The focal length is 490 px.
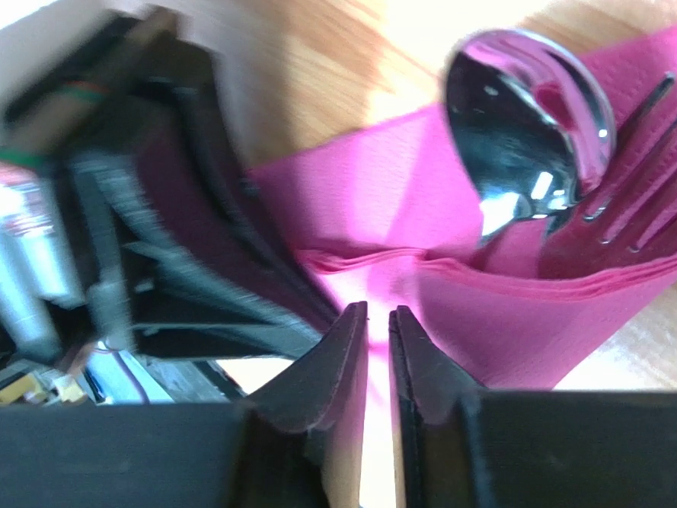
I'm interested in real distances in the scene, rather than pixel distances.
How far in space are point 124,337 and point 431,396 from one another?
0.118 metres

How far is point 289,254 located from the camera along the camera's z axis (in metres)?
0.169

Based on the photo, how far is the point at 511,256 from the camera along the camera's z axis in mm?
117

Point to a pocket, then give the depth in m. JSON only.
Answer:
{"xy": [538, 316], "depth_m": 0.108}

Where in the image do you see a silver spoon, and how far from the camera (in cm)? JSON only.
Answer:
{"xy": [526, 99], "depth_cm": 8.4}

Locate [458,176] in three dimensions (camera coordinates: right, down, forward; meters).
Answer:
(0.030, -0.019, 0.121)

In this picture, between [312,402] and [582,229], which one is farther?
[582,229]

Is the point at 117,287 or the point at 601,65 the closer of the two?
the point at 601,65

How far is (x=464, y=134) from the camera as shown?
0.098 m

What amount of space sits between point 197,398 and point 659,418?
43.5 centimetres

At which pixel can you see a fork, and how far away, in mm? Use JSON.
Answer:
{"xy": [675, 179], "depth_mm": 84}

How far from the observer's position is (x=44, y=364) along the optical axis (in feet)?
0.507

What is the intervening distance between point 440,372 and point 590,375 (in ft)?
0.202

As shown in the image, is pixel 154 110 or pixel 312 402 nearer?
pixel 312 402

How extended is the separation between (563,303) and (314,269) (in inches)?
3.59

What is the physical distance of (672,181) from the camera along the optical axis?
8.4 centimetres

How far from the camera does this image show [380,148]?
13.5 centimetres

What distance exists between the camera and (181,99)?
124 millimetres

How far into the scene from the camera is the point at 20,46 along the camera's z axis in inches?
4.16

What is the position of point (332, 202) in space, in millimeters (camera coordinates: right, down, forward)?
(-2, -16, 159)
